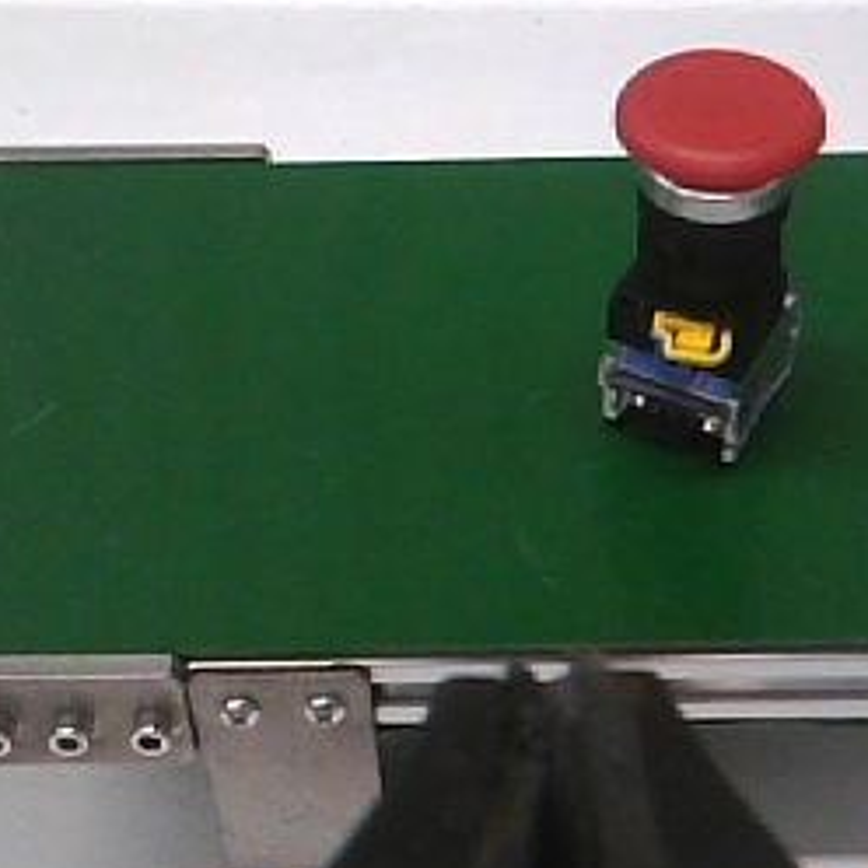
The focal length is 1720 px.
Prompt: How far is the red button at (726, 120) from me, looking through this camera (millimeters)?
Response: 307

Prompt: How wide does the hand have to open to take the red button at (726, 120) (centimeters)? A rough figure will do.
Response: 4

